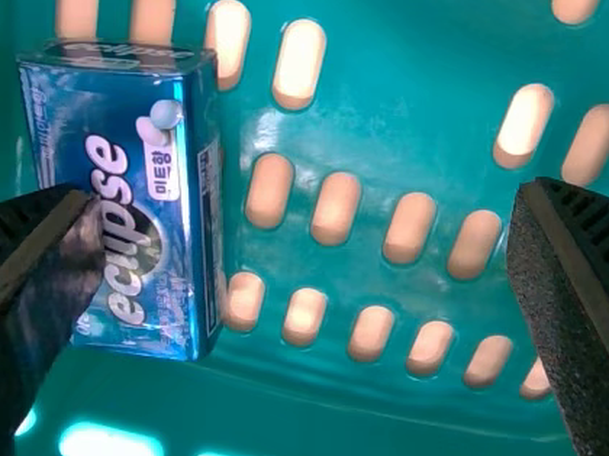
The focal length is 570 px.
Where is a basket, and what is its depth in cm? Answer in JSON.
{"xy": [456, 5], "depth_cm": 12.6}
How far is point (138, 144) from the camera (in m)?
0.120
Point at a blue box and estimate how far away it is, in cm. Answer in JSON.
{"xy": [121, 116], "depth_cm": 11.9}
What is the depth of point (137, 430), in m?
0.152
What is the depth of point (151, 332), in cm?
14.0
